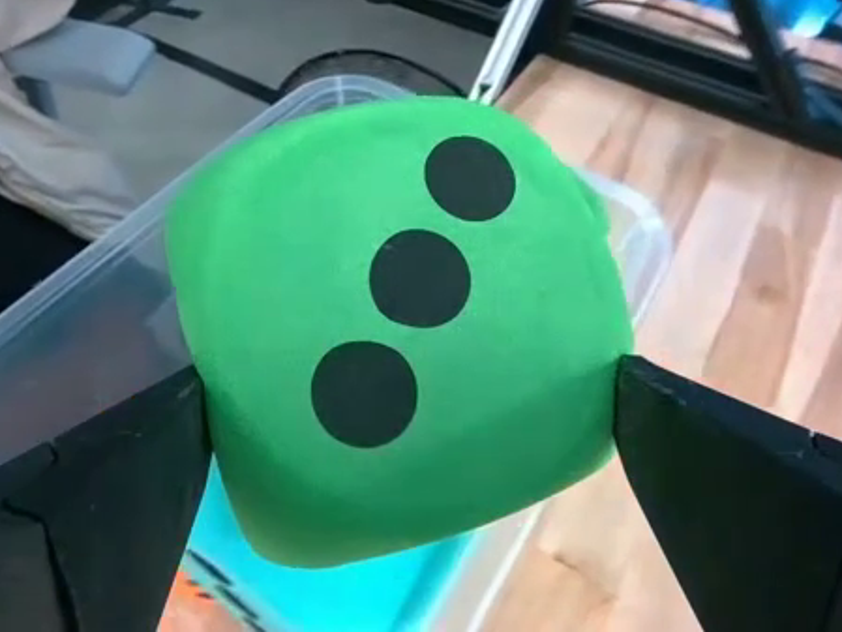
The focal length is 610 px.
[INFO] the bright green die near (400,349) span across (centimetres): 7.5
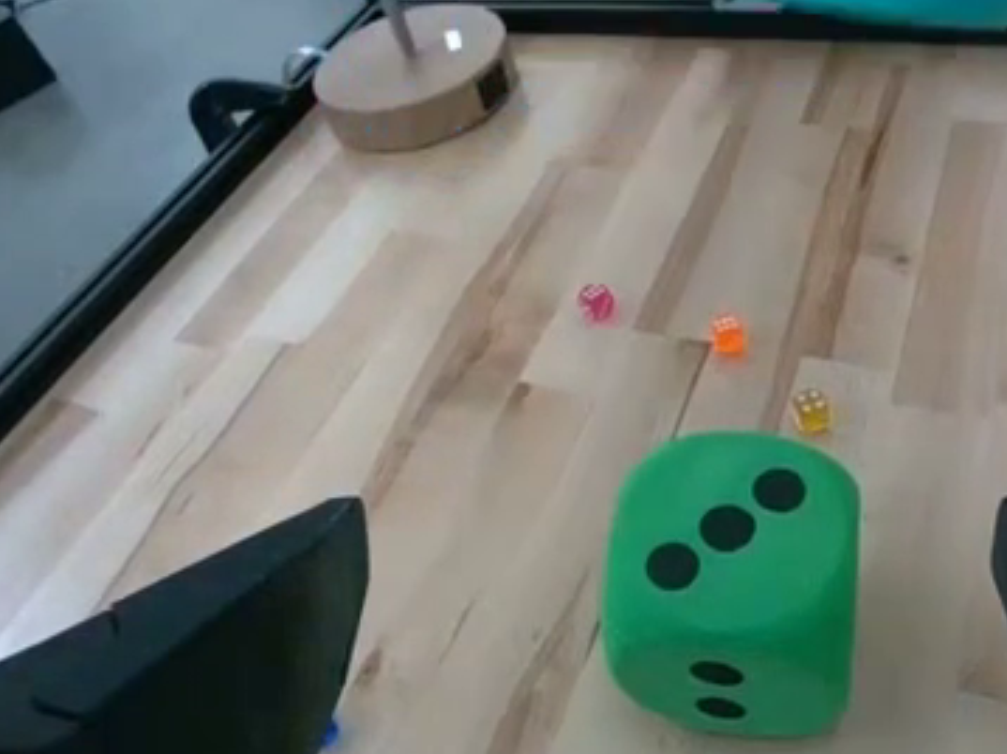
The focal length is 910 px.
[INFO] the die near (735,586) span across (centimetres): 7.6
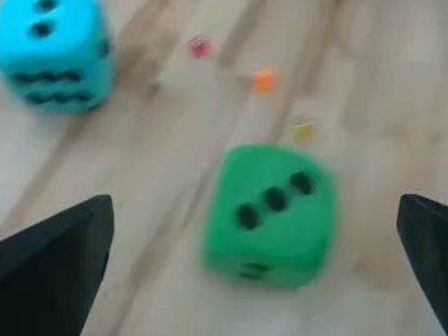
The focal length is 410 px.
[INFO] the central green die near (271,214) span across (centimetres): 7.6
